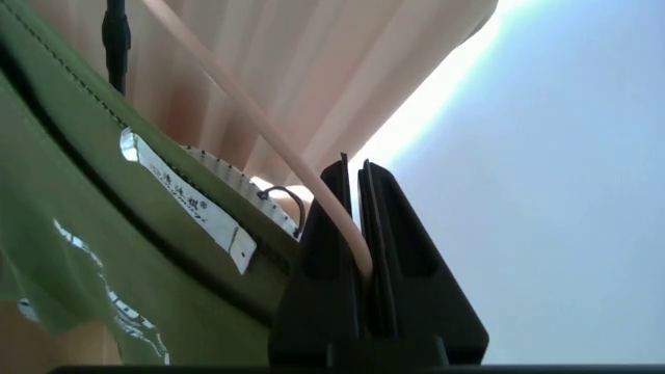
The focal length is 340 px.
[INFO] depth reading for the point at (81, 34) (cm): 65.2
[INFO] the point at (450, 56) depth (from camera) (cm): 90.0
